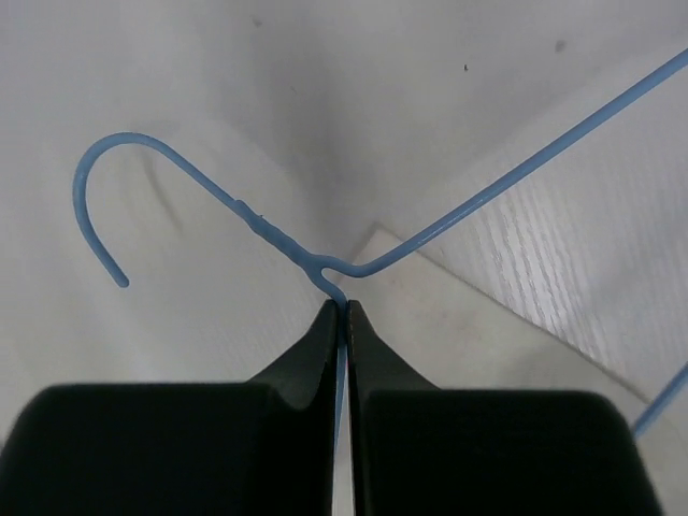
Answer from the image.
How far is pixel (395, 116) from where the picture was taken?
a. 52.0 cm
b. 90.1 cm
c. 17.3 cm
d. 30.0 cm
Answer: c
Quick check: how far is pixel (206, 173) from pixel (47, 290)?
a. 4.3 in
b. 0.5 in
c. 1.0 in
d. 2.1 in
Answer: a
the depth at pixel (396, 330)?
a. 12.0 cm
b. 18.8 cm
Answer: b
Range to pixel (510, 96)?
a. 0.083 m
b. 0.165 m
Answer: b
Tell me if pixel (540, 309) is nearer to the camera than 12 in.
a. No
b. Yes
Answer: b
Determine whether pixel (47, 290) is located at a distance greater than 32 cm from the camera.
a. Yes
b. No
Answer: b
